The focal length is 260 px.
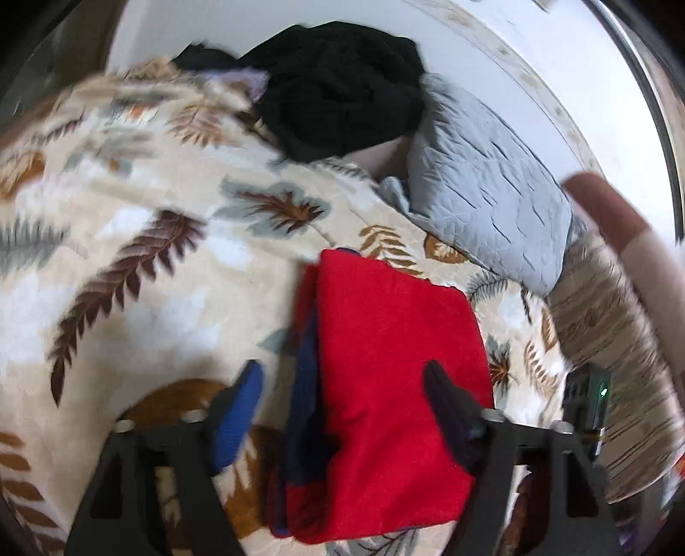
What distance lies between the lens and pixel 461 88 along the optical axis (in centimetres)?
39.0

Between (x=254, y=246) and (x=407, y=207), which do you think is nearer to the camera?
(x=254, y=246)

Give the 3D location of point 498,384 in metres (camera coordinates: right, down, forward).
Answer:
(0.249, 0.144, 0.344)

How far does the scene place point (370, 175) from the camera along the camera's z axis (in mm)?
541

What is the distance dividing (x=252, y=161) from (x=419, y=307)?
1.049 ft

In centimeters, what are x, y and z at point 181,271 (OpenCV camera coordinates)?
(-13.7, -1.9, 19.5)

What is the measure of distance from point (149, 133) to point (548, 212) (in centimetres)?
88.9

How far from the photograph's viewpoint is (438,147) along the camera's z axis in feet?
1.350

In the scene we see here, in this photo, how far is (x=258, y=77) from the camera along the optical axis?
0.448 meters

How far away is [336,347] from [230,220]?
182mm

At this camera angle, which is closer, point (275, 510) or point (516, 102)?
point (275, 510)

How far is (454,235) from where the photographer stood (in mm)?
452

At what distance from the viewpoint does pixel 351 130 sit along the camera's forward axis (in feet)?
1.450

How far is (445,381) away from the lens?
0.096 meters

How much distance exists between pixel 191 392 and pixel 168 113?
1.461 ft

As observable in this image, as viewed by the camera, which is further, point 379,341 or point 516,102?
point 516,102

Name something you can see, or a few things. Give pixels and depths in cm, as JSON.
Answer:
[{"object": "quilted grey pillow", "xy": [492, 205], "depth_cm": 44.8}, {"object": "bed", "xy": [129, 265], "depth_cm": 16.8}]

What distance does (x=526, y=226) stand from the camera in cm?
49.6
